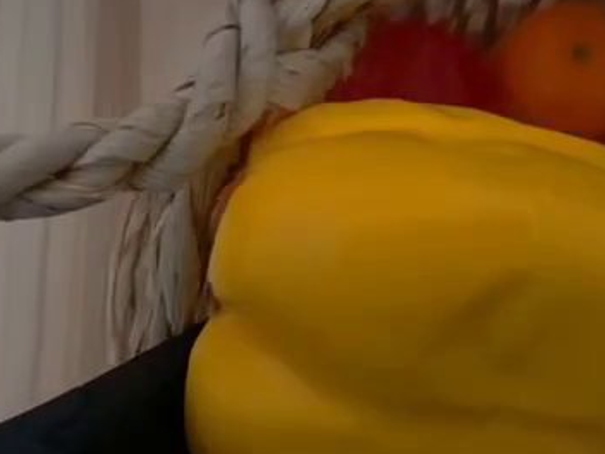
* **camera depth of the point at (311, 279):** 65 millimeters
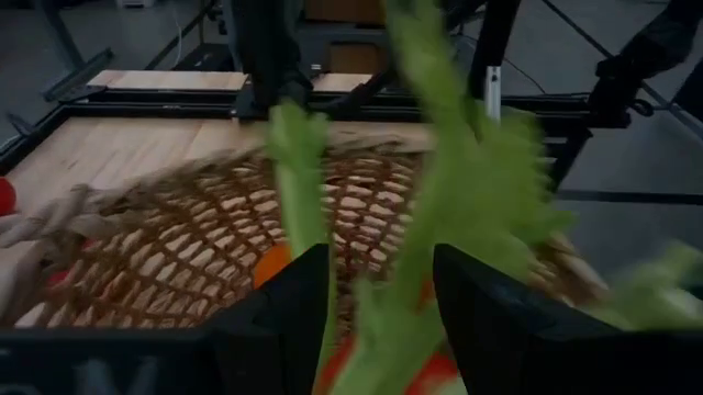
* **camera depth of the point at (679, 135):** 2265 millimeters
